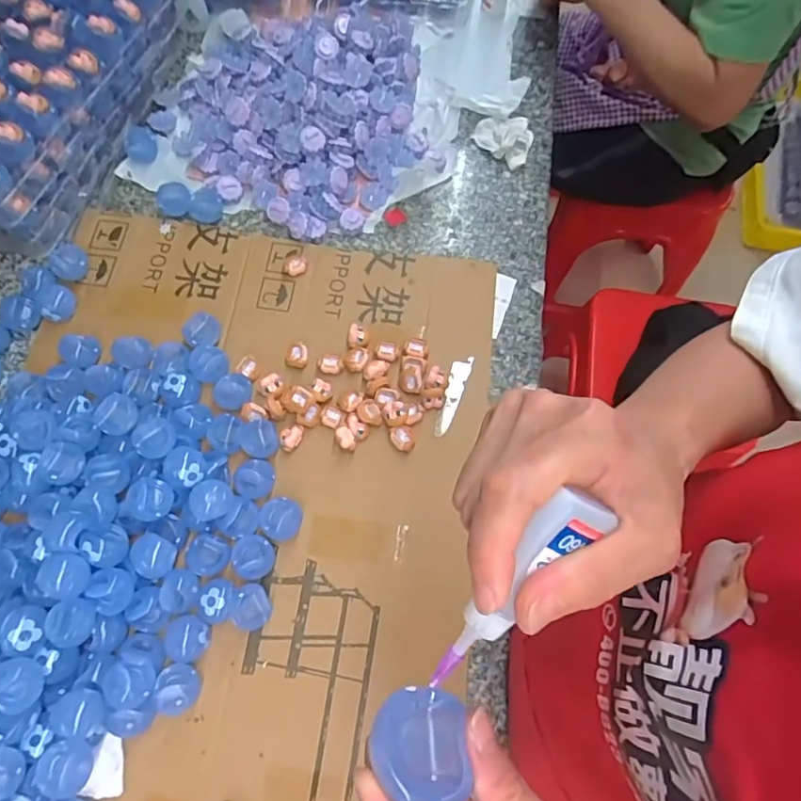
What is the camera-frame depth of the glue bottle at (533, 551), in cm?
19.8
